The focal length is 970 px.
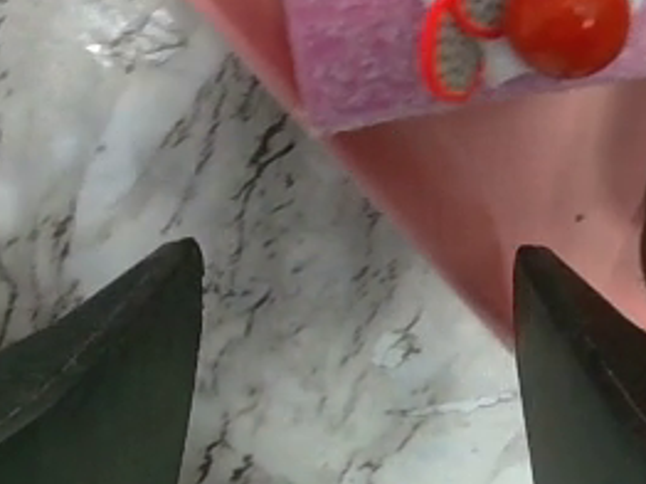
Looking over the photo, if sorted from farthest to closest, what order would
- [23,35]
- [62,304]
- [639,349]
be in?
[62,304] > [23,35] > [639,349]

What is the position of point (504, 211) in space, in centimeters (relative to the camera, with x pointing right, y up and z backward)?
(3.0, 0.5, -15.9)

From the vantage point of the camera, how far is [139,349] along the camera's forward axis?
0.385ft

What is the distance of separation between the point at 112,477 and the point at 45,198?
7.0cm

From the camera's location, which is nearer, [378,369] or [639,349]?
[639,349]

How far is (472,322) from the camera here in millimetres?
174

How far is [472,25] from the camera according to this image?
10.5 cm

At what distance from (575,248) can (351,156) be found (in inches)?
1.66

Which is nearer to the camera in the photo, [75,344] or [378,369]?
[75,344]

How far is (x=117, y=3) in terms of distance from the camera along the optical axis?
0.15 m

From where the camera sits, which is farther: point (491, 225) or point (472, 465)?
point (472, 465)

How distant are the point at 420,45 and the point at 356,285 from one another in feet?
0.24

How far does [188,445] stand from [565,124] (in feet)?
0.30

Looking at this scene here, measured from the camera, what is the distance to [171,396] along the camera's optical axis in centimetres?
13.3

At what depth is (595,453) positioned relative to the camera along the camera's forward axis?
9.0cm

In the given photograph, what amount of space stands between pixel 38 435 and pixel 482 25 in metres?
0.06

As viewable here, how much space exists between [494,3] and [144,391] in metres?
0.06

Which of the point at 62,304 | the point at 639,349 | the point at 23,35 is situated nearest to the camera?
the point at 639,349

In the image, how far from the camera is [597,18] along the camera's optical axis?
98 mm

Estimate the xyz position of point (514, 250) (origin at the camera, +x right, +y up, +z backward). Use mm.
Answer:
(32, -1, -162)

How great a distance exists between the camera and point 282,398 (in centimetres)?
18.2

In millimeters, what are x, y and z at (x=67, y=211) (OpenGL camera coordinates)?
(-43, 5, -166)

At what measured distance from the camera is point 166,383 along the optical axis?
13.0 cm
